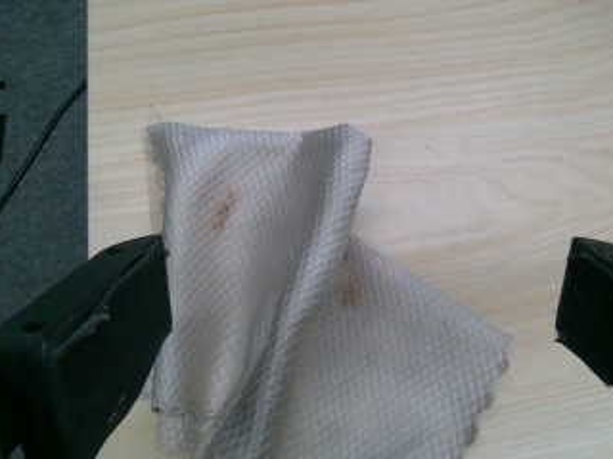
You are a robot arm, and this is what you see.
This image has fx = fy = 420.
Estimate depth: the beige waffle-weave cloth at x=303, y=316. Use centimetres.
12.6cm

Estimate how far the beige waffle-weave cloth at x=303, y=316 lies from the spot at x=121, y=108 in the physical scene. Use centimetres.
14.5cm

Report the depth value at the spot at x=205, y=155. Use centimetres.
19.0cm

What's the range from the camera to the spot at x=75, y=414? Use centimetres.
6.4cm

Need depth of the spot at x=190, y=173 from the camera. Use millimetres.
188mm

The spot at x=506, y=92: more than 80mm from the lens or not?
Yes

